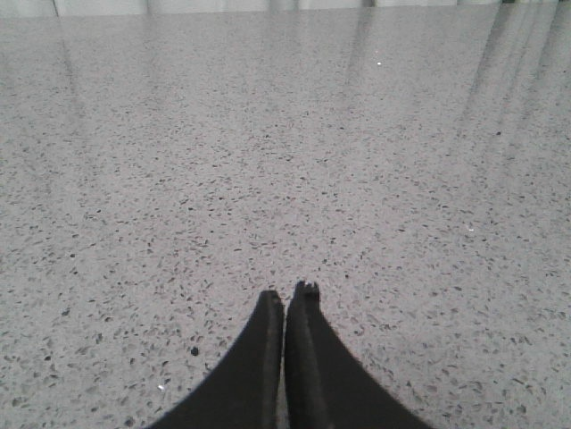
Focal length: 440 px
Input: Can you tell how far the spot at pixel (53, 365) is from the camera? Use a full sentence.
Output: The spot at pixel (53, 365) is at a depth of 150 millimetres.
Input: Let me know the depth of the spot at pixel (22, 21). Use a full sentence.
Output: Relative to the camera, the spot at pixel (22, 21) sits at a depth of 513 millimetres.
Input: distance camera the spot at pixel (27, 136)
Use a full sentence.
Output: The camera is separated from the spot at pixel (27, 136) by 286 millimetres.
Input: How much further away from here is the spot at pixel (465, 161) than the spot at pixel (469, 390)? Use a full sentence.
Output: Depth-wise, the spot at pixel (465, 161) exceeds the spot at pixel (469, 390) by 126 millimetres.
